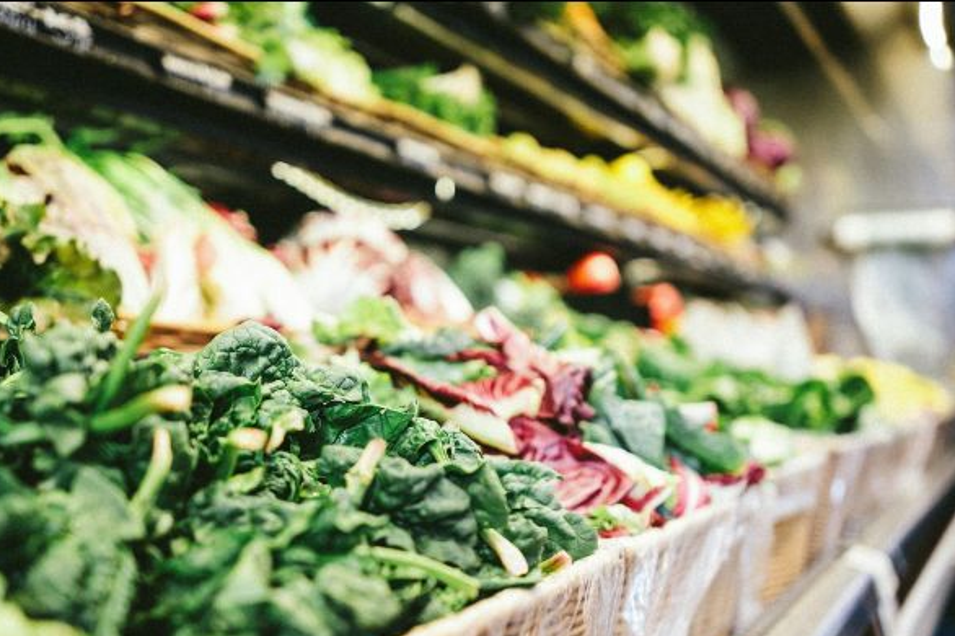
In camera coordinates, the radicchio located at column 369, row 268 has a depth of 102.1 cm.
